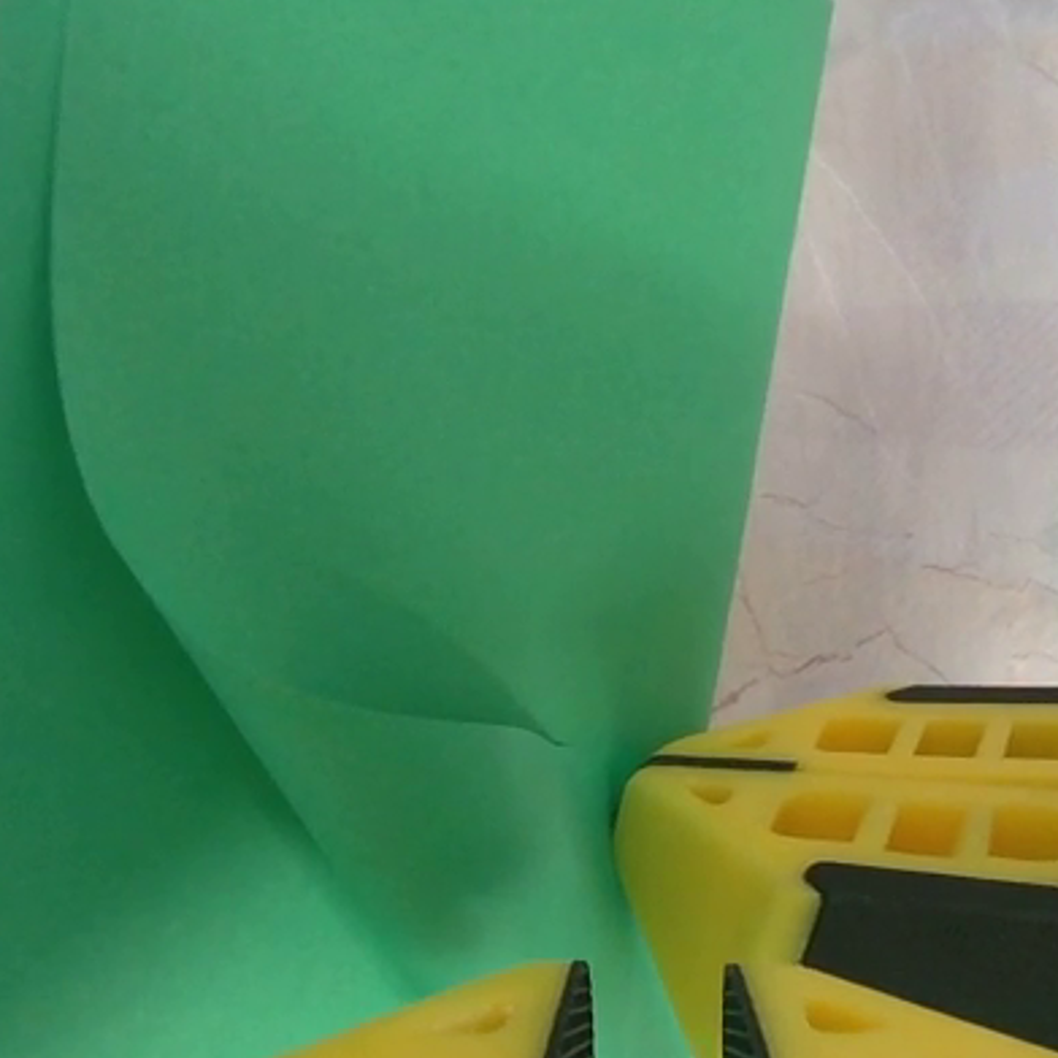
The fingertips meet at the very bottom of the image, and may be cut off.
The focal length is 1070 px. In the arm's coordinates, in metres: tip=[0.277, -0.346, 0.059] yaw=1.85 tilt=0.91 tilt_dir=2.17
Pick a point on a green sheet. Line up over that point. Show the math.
Green sheet: at (382, 266)
Going straight down, the gripper lands at: (379, 890)
Error right in the image: about 0.004 m
Error up in the image: about 0.066 m
Image right, in the arm's axes = (cos(yaw), sin(yaw)) = (cos(1.85), sin(1.85)) = (-0.276, 0.961)
Image up, in the arm's axes = (-sin(yaw), cos(yaw)) = (-0.961, -0.276)
Move = error right * image right + error up * image up = 0.004 * (-0.276, 0.961) + 0.066 * (-0.961, -0.276) = (-0.065, -0.014) m
Goal = tip + move = (0.277, -0.346) + (-0.065, -0.014) = (0.212, -0.360) m
Distance to move = sqrt((-0.065)^2 + (-0.014)^2) = 0.066 m
Lined up already (within 0.02 m)? 0.066 >= 0.02, so no
